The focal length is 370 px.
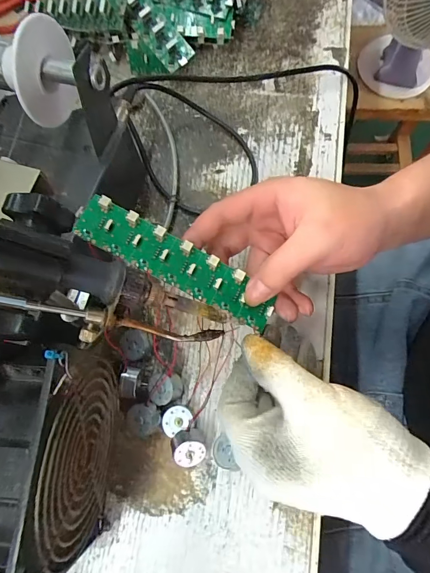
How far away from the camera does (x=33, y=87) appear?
0.238 meters

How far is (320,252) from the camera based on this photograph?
223 mm

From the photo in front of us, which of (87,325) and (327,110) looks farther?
(327,110)

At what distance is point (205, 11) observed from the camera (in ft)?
1.166

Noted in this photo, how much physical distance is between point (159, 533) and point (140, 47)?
0.428 m

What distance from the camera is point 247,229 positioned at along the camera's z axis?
26.2 cm

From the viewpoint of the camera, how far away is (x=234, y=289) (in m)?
0.245

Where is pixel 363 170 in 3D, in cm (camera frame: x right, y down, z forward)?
(42.2, -33.0, 103.7)

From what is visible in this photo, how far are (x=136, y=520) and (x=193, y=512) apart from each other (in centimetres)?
4.2

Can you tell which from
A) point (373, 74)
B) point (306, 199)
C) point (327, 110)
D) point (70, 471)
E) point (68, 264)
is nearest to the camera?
point (68, 264)

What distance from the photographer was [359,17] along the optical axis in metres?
0.877

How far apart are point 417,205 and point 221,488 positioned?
0.798 ft

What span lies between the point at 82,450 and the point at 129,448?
7.2 centimetres

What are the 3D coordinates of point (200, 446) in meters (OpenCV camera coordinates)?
(-0.010, 0.113, 0.257)

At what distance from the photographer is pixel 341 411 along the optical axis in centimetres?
19.1

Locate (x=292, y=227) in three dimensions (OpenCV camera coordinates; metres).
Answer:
(0.050, -0.038, 0.238)

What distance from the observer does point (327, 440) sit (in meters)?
0.187

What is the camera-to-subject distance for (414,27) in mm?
573

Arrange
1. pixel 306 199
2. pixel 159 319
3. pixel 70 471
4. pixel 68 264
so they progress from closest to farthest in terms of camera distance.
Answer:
1. pixel 68 264
2. pixel 70 471
3. pixel 306 199
4. pixel 159 319

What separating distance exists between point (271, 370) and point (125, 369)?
12.1cm

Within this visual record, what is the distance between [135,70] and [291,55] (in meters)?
0.161

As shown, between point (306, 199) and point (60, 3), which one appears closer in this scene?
point (306, 199)

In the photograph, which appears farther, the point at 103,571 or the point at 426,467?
the point at 103,571
